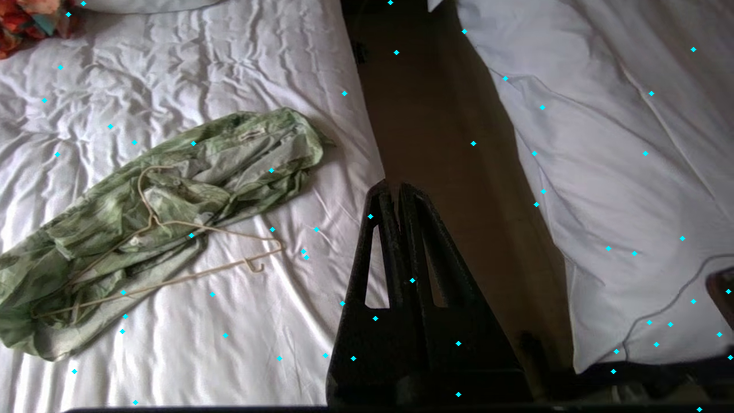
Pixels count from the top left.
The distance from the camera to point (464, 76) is 1.77 metres.
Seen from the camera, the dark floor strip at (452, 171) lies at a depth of 1.58 metres.
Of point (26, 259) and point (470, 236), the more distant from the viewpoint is point (470, 236).
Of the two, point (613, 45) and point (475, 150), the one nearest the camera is point (613, 45).
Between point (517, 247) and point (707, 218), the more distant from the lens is point (517, 247).
